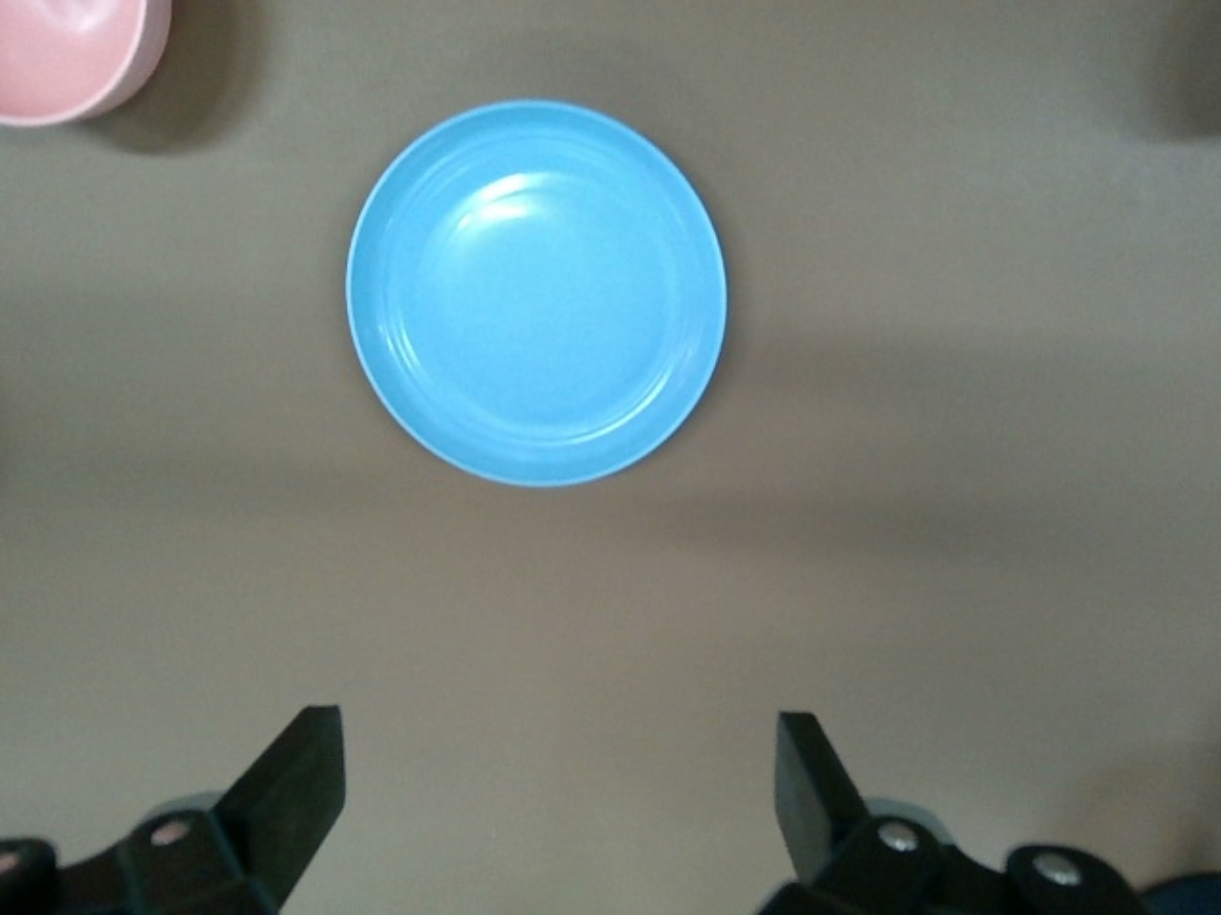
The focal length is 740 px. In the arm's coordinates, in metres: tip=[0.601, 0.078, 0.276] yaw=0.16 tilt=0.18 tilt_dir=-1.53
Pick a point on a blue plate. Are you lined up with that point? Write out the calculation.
Blue plate: pixel (537, 271)
Spot straight below the gripper: (601, 428)
Gap right in the image ~ -0.033 m
Gap up in the image ~ 0.087 m
Image right, in the arm's axes = (cos(yaw), sin(yaw)) = (cos(0.16), sin(0.16)) = (0.987, 0.159)
Image up, in the arm's axes = (-sin(yaw), cos(yaw)) = (-0.159, 0.987)
Move = gap right * image right + gap up * image up = -0.033 * (0.987, 0.159) + 0.087 * (-0.159, 0.987) = (-0.046, 0.081) m
Target = tip + move = (0.601, 0.078) + (-0.046, 0.081) = (0.555, 0.159) m
Length of the move = sqrt((-0.046)**2 + 0.081**2) = 0.093 m
Lined up (within 0.02 m)? 0.093 >= 0.02, so no
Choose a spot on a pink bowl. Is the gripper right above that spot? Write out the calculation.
Pink bowl: pixel (79, 58)
Spot straight below the gripper: (601, 428)
Gap right in the image ~ -0.253 m
Gap up in the image ~ 0.192 m
Image right, in the arm's axes = (cos(yaw), sin(yaw)) = (cos(0.16), sin(0.16)) = (0.987, 0.159)
Image up, in the arm's axes = (-sin(yaw), cos(yaw)) = (-0.159, 0.987)
Move = gap right * image right + gap up * image up = -0.253 * (0.987, 0.159) + 0.192 * (-0.159, 0.987) = (-0.280, 0.149) m
Target = tip + move = (0.601, 0.078) + (-0.280, 0.149) = (0.321, 0.227) m
Length of the move = sqrt((-0.280)**2 + 0.149**2) = 0.317 m
Lined up (within 0.02 m)? 0.317 >= 0.02, so no
